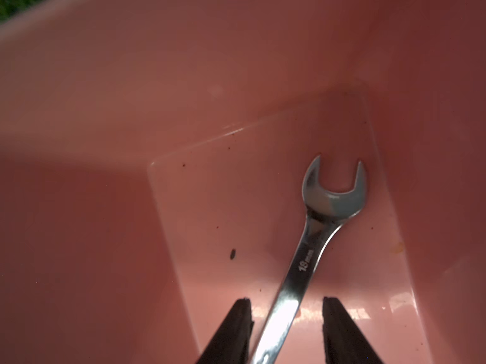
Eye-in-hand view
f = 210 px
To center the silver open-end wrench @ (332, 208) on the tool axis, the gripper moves 3 cm right and 2 cm up.
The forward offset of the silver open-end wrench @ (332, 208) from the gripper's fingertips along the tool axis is 5 cm.
